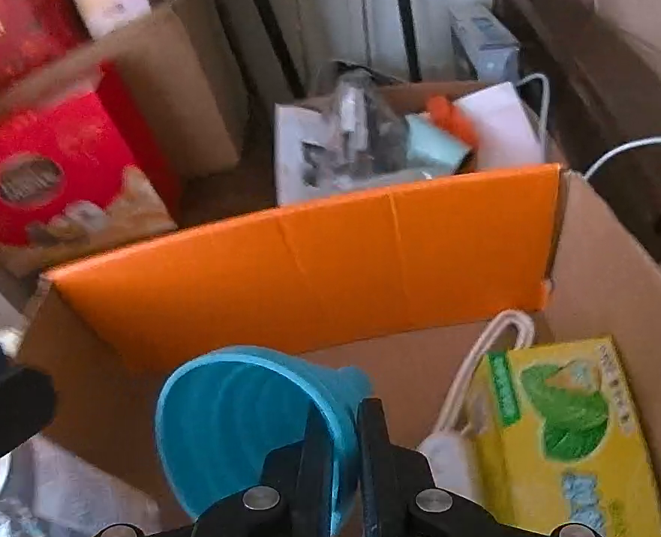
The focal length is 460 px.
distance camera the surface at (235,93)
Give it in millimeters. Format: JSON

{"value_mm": 721}

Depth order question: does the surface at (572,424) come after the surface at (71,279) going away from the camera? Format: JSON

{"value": false}

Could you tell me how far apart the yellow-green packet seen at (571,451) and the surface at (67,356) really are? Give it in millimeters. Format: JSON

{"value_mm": 221}

